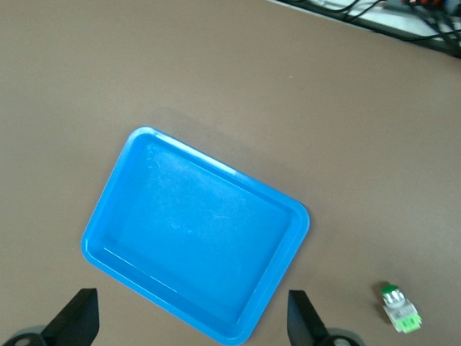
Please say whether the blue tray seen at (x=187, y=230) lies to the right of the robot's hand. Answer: No
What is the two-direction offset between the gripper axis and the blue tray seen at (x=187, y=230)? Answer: Left 3.5 cm, down 4.9 cm
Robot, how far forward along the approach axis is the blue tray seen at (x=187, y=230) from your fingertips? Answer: Approx. 39.4 cm
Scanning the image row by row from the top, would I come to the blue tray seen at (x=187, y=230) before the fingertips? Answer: Yes
